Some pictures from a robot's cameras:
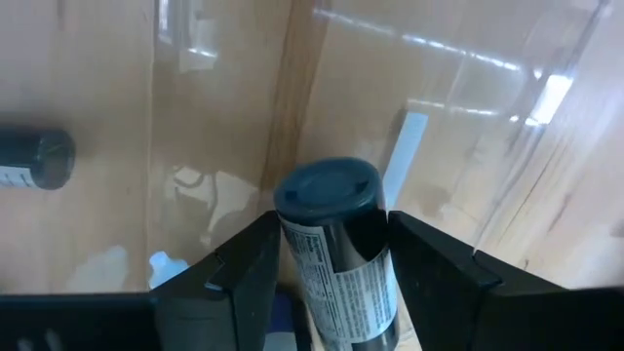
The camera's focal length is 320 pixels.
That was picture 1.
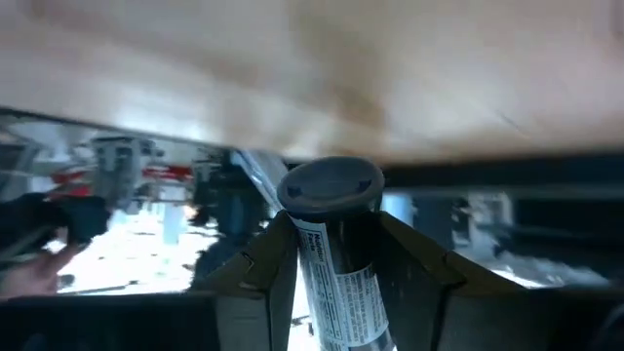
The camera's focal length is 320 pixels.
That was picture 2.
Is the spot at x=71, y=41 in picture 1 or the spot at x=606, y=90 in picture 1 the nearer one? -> spot at x=71, y=41 in picture 1
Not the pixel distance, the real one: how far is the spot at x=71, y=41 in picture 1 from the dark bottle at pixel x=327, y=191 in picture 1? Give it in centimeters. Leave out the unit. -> 8.7
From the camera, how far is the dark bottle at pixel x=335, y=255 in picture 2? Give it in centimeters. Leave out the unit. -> 9.1
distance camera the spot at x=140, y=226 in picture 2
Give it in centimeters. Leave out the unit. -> 325.8
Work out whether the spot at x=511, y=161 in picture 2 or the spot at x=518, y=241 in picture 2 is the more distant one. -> spot at x=518, y=241 in picture 2
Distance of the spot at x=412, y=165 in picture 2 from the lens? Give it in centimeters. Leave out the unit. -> 24.3
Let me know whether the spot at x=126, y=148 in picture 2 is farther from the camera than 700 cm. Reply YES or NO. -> NO
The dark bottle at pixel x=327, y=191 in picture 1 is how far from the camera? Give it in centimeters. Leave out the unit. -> 9.8
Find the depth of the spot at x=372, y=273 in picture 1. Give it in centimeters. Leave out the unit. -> 9.9
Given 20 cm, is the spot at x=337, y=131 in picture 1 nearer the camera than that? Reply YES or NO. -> YES
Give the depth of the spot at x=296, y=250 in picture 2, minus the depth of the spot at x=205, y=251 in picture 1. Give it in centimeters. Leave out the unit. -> -3.7
